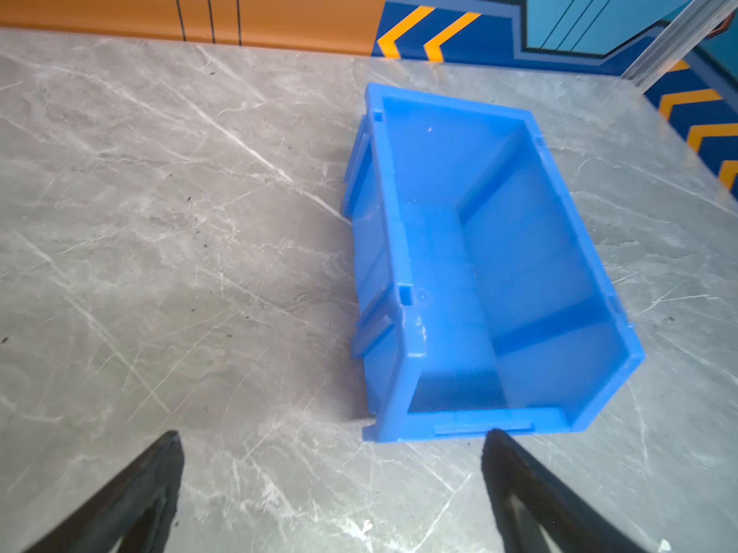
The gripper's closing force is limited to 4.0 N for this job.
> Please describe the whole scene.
A blue plastic bin with nothing in it sits on a grey surface with pale marble-like veins. Behind it are panels in orange and blue, some marked with orange chevrons. The dark, blurry tips of a gripper reach in from the bottom of the view.
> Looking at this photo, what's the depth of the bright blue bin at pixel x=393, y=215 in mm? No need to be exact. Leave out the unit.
193
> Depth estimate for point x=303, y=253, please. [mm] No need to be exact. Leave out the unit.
291
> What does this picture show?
It shows an empty blue plastic bin on a grey marbled surface, with two dark gripper fingers at the bottom edge.
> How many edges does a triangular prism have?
A triangular prism has nine edges.
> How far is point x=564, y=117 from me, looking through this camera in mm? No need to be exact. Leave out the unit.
534
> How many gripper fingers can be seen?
Two gripper fingers can be seen.
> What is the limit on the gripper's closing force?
The closing force limit is 4.0 N.
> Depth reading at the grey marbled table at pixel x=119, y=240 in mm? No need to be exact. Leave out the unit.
244
